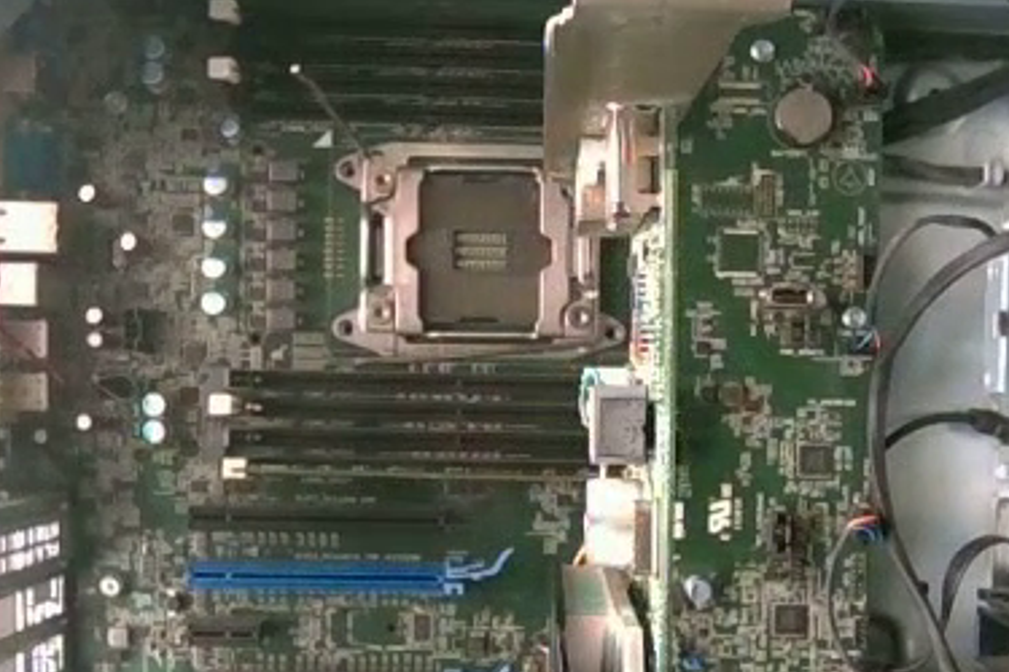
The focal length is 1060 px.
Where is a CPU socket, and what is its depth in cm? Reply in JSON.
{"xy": [474, 259], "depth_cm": 37.4}
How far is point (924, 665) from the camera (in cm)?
39.1
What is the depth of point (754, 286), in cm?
38.0
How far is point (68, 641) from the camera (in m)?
0.375
